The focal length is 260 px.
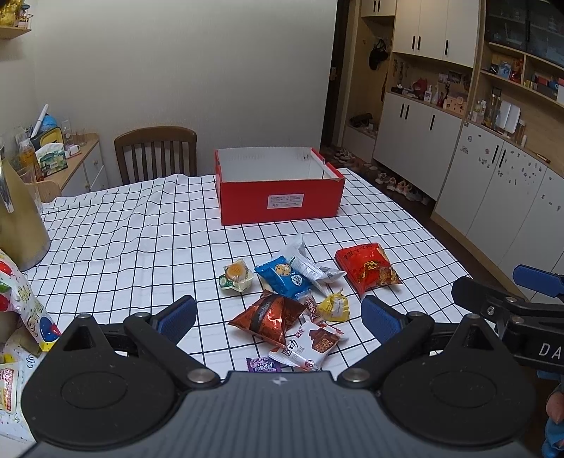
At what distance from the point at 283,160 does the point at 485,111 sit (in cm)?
202.0

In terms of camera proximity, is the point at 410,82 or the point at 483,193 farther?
the point at 410,82

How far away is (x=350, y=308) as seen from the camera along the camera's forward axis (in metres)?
0.417

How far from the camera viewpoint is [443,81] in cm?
190.9

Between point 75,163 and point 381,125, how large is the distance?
273.6 cm

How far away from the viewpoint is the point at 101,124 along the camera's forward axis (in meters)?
1.029

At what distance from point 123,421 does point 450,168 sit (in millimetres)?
2423

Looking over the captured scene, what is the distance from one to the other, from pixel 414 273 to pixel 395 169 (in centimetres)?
233.6

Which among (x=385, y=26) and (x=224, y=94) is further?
(x=385, y=26)

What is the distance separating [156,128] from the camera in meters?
1.127

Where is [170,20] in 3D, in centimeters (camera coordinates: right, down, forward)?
(-51.1, -101.4, 85.7)

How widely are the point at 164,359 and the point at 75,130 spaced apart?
4.812ft

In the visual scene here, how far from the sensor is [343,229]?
23.79 inches

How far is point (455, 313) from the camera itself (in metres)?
0.409

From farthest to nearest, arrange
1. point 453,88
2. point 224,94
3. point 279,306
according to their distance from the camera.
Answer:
1. point 453,88
2. point 224,94
3. point 279,306

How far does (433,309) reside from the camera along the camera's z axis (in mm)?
417

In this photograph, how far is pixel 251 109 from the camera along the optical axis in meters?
1.304

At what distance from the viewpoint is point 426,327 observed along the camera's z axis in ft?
0.265

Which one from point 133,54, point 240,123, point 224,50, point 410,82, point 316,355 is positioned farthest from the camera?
point 410,82

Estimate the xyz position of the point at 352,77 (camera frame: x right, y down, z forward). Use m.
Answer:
(0.903, -1.926, 2.726)

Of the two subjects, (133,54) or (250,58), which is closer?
(133,54)

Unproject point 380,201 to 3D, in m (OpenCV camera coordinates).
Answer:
(0.298, -0.098, 0.733)

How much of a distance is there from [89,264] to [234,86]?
113.1 centimetres
